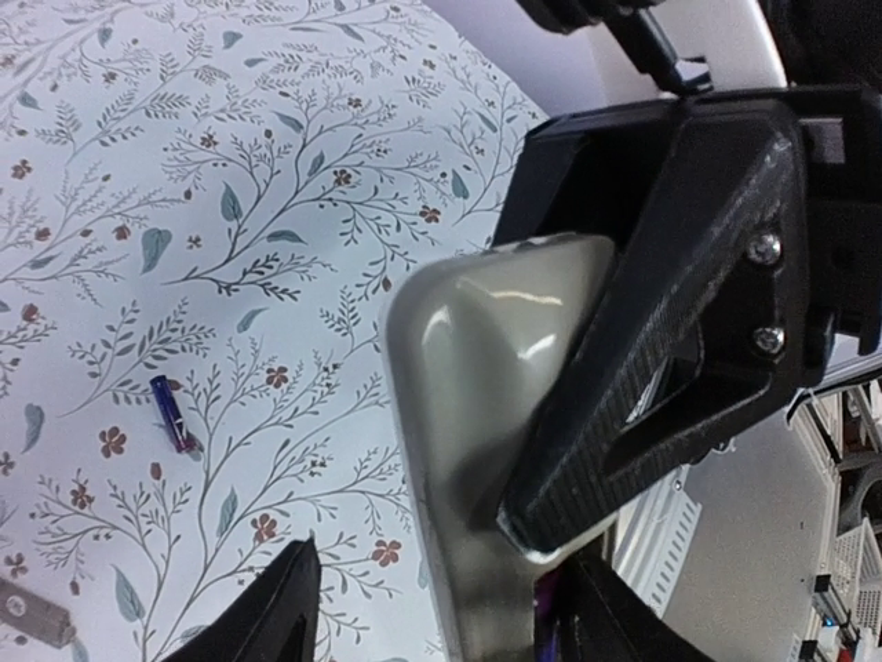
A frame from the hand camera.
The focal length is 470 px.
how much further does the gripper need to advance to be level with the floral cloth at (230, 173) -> roughly 25.3 centimetres
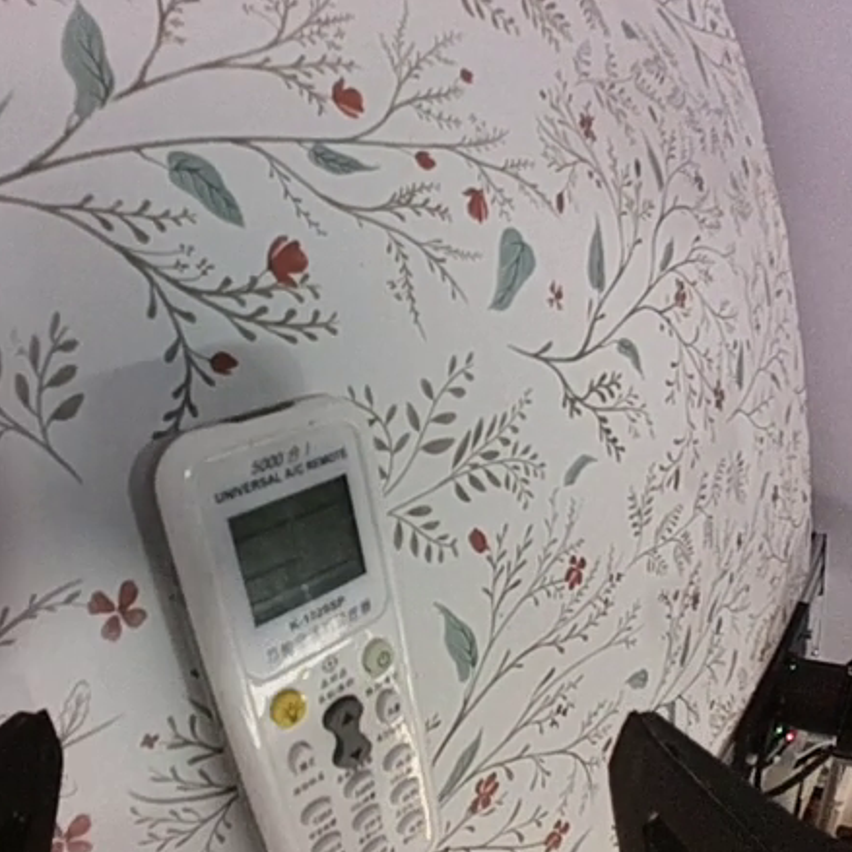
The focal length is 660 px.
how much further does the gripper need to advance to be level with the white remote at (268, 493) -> roughly 4.5 centimetres
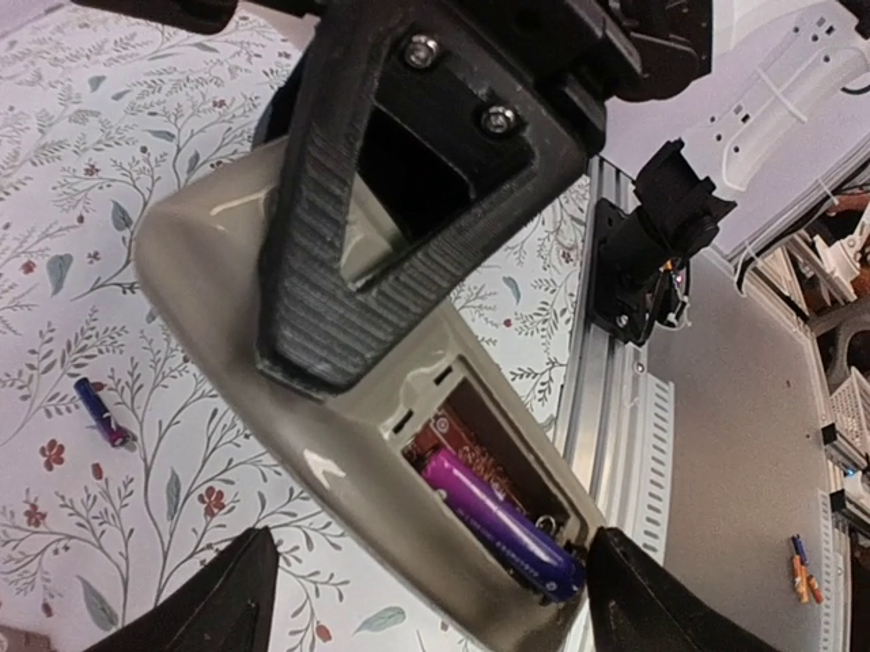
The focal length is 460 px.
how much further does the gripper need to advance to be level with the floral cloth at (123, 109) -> roughly 30.5 centimetres
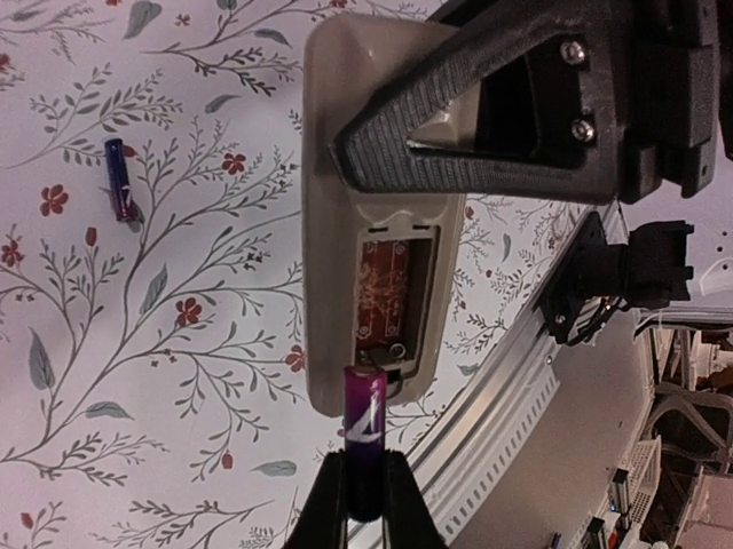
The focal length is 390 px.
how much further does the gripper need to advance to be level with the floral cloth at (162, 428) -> roughly 6.7 centimetres
